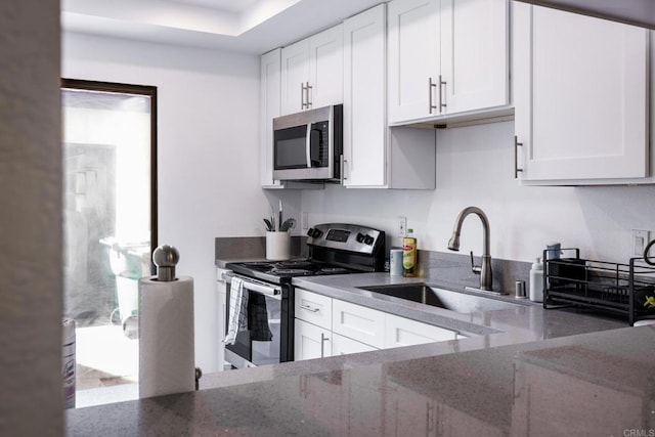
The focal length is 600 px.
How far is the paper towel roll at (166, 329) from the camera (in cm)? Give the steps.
Edge pixels: (166, 281), (166, 394)
Real size ≈ 14.0 cm
Size in the image = 394 - 281 = 113 px
Depth = focal length * real size / size in the image = 600 * 14.0 / 113 = 74.3 cm
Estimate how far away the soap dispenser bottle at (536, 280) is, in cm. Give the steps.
Edge pixels: (536, 257), (536, 302)
Real size ≈ 17.4 cm
Size in the image = 302 - 257 = 45 px
Depth = focal length * real size / size in the image = 600 * 17.4 / 45 = 232.0 cm
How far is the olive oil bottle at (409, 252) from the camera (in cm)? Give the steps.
Edge pixels: (410, 228), (410, 276)
Real size ≈ 25.6 cm
Size in the image = 276 - 228 = 48 px
Depth = focal length * real size / size in the image = 600 * 25.6 / 48 = 320.0 cm
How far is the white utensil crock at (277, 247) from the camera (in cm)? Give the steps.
Edge pixels: (277, 231), (277, 260)
Real size ≈ 19.9 cm
Size in the image = 260 - 231 = 29 px
Depth = focal length * real size / size in the image = 600 * 19.9 / 29 = 411.7 cm
